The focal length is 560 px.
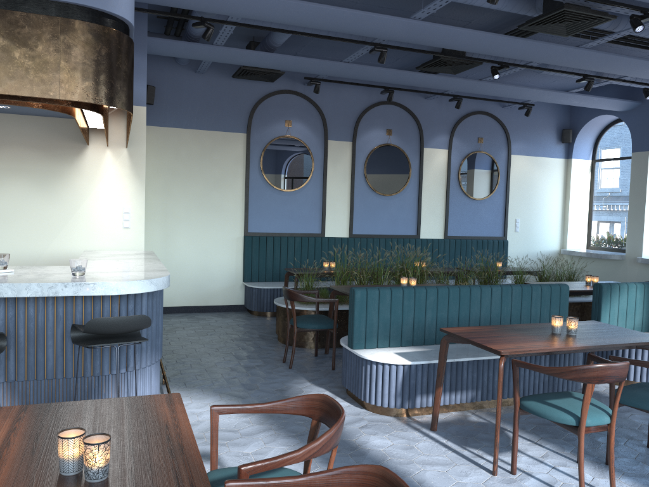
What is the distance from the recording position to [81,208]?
6225 mm

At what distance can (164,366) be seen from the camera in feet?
18.0

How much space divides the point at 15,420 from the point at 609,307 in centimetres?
517

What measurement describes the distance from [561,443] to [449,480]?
3.61 ft

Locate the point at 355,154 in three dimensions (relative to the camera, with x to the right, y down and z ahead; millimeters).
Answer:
(504, -1432, 9037)

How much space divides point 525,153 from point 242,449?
8288 mm

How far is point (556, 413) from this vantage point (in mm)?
3202

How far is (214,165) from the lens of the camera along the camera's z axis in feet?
27.1

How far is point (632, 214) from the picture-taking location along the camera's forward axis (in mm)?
9186

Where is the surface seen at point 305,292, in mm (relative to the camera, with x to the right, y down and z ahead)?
(-204, 519, 5943)

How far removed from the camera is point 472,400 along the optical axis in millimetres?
4486

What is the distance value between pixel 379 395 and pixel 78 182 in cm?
409

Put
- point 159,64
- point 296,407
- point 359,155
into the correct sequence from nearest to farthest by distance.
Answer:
point 296,407 < point 159,64 < point 359,155

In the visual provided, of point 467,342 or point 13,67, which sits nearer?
point 13,67

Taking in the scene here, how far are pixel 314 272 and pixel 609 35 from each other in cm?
430

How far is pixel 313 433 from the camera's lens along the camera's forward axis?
2.38m

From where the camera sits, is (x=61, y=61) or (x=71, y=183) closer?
(x=61, y=61)

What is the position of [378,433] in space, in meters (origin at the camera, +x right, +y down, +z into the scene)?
(0.39, 1.35, 3.99)

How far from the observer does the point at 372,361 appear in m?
4.34

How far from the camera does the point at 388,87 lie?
8.56 meters

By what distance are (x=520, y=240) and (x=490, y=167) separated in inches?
57.8

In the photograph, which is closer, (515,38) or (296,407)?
(296,407)

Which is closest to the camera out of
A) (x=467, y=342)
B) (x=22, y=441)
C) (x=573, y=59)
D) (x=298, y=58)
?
(x=22, y=441)
